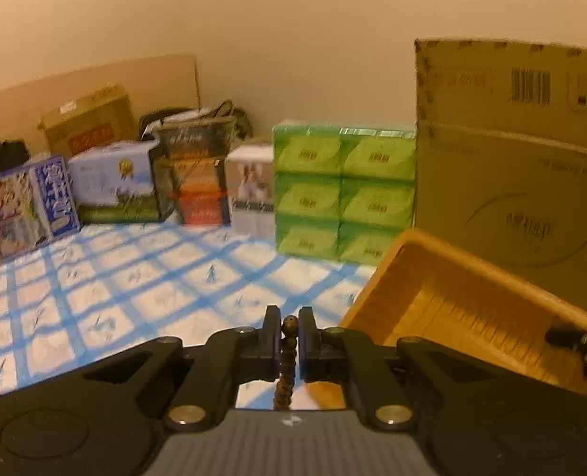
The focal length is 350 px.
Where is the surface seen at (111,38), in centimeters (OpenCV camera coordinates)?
(-93.4, -101.6, 141.7)

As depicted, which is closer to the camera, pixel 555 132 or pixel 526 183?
pixel 555 132

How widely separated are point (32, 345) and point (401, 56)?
123.3 centimetres

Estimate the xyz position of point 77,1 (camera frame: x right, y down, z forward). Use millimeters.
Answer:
(-1080, -1172, 1208)

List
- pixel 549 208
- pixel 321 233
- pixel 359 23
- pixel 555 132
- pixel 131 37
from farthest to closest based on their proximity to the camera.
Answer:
pixel 131 37 > pixel 359 23 > pixel 321 233 > pixel 549 208 > pixel 555 132

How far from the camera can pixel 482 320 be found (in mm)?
350

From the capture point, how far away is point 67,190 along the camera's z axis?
827mm

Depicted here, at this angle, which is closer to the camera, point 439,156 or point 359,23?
point 439,156

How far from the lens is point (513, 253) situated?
444 mm

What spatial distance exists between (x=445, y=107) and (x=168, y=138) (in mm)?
615

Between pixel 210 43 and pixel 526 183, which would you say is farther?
pixel 210 43

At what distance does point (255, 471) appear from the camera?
0.047 meters

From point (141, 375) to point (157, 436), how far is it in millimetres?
22

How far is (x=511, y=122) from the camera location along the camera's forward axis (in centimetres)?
38.1

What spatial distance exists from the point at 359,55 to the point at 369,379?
4.105 feet

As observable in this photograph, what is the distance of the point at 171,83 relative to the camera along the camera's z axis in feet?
5.614

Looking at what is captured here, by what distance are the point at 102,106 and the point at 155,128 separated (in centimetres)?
79.9

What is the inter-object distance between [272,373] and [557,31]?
3.456 feet

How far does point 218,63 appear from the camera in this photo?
1650 millimetres

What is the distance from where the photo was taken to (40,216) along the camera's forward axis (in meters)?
0.776

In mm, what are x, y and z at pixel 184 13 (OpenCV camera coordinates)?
(-619, -1272, 1639)

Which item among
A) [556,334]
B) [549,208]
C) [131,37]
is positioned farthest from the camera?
[131,37]

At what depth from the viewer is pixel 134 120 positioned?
4.790ft
